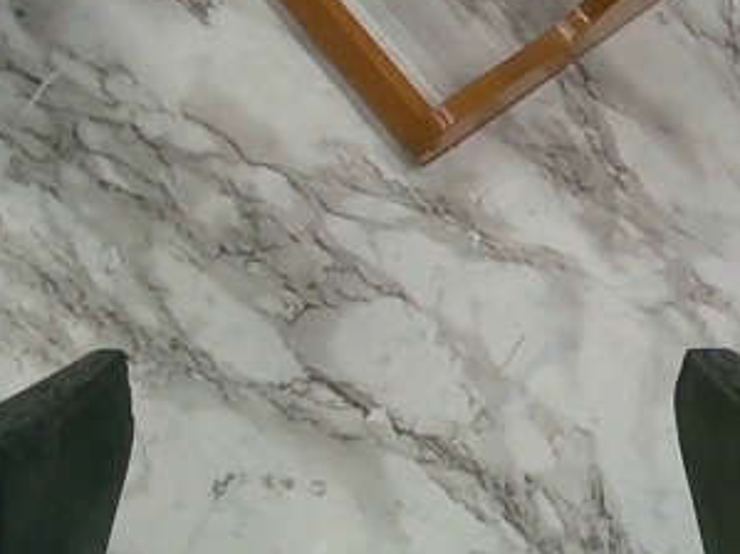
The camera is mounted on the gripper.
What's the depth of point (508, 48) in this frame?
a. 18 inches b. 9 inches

a

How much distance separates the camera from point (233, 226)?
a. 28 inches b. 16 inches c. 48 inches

b

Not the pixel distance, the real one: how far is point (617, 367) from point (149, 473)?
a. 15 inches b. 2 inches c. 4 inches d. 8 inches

d

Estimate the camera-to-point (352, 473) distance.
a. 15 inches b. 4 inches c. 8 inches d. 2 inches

a

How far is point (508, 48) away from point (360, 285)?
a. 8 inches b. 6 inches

b

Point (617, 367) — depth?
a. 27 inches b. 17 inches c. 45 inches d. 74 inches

b

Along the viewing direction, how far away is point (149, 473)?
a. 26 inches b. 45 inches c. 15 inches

c

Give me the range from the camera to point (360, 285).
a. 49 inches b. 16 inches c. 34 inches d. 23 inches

b

